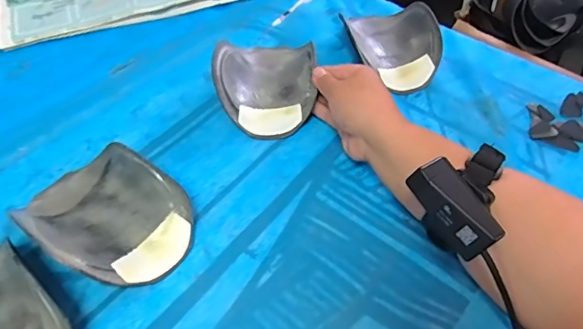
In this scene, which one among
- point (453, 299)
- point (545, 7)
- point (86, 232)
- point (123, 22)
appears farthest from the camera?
point (545, 7)

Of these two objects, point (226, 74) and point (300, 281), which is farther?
point (226, 74)

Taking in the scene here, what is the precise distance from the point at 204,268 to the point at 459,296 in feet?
0.665

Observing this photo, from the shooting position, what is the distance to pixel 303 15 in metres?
0.636

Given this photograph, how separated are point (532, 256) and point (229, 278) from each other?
0.229 metres

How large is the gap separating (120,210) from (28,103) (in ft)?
0.706

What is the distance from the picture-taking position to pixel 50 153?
1.648 ft

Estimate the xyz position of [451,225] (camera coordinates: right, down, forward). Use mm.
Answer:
(109, 42, 313)

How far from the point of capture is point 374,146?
39.8 cm

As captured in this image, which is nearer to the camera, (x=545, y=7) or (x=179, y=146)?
(x=179, y=146)

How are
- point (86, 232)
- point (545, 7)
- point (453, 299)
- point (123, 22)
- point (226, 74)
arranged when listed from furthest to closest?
point (545, 7), point (123, 22), point (226, 74), point (86, 232), point (453, 299)

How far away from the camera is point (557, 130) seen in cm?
44.9

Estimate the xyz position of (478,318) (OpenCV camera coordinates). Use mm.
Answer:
(139, 114, 341)

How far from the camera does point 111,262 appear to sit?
0.390 m

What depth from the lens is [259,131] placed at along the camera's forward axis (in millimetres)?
490

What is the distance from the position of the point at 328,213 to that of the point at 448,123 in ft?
0.542

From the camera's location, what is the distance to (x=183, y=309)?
0.376 m

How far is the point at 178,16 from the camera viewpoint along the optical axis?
651 millimetres

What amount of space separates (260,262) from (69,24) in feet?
1.482

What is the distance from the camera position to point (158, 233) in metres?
0.413

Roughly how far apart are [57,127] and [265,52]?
23.5 cm

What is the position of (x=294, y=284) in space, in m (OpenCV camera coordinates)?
(0.003, 0.093, 0.374)

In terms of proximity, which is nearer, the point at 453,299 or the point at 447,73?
the point at 453,299
